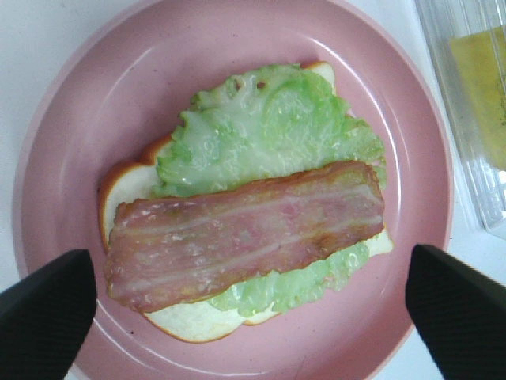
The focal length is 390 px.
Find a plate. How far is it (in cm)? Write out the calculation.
Pixel: (116, 96)
Edges: (16, 189), (451, 189)
Span in the image = 451 - 16 = 435 px
Actual span ≈ 20.6 cm
Distance from the camera = focal length × actual span / span in the image = 390 × 20.6 / 435 = 18.5 cm
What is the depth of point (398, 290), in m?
0.223
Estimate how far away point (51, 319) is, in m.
0.096
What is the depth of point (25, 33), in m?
0.168
